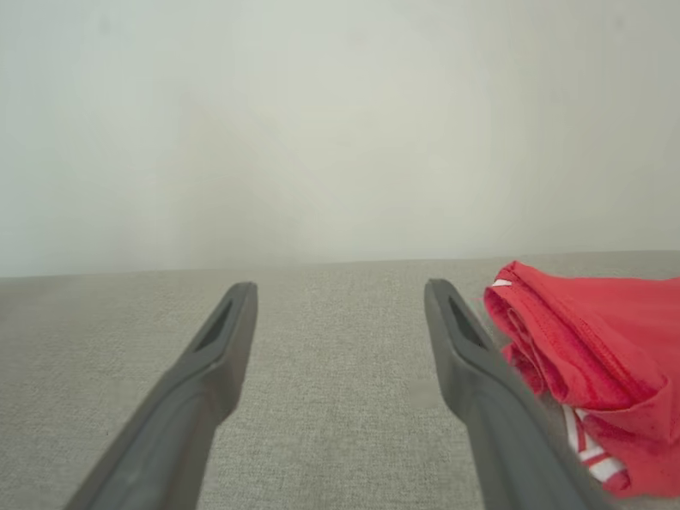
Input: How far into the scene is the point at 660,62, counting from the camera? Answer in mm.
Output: Looks like 448 mm.
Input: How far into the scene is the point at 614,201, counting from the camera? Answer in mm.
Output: Looks like 511 mm.
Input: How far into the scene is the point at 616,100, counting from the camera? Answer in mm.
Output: Looks like 468 mm.
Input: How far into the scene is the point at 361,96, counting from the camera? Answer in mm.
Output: Looks like 497 mm.
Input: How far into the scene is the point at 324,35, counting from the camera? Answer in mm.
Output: Looks like 477 mm.
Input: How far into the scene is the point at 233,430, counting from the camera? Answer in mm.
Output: Looks like 225 mm.
